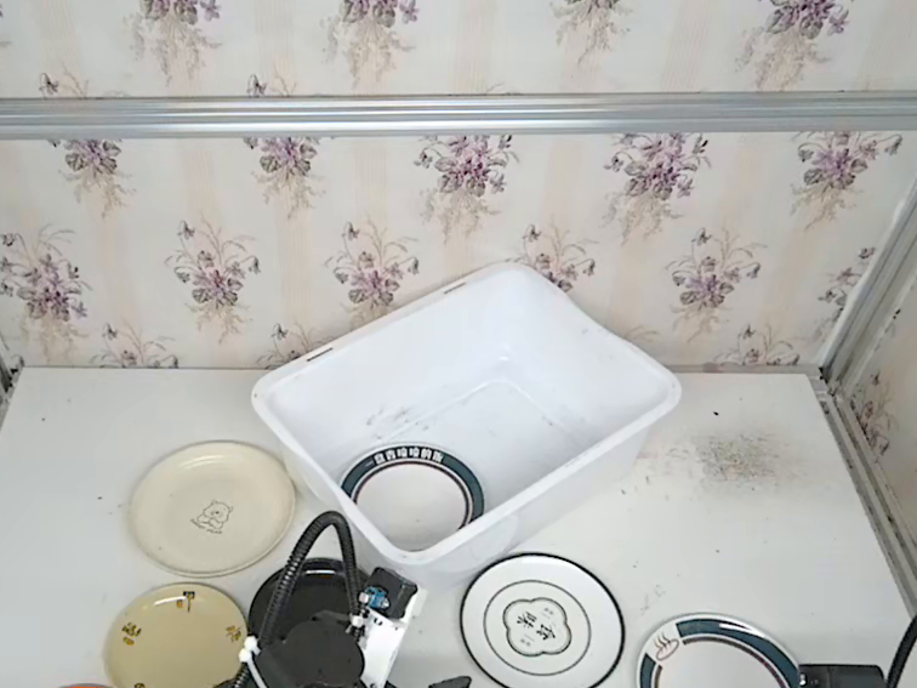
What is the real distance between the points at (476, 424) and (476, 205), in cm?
28.4
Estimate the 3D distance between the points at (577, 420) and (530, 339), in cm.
13.1
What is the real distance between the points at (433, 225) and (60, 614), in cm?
65.2
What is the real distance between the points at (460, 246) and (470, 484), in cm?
31.6
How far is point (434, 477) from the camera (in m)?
1.113
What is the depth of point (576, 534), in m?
1.068
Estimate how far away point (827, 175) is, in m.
1.086
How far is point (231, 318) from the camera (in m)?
1.222
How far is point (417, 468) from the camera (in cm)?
111.5
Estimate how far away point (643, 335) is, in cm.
126.0
